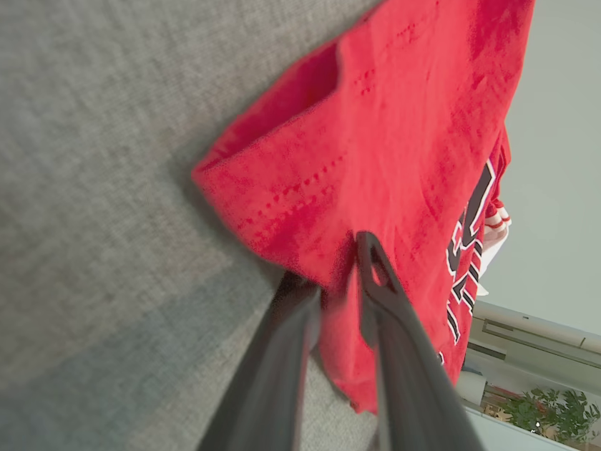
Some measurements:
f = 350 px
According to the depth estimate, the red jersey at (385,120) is 0.11 m from the camera.
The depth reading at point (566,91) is 0.51 m.
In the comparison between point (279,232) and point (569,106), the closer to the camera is point (279,232).
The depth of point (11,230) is 0.05 m.
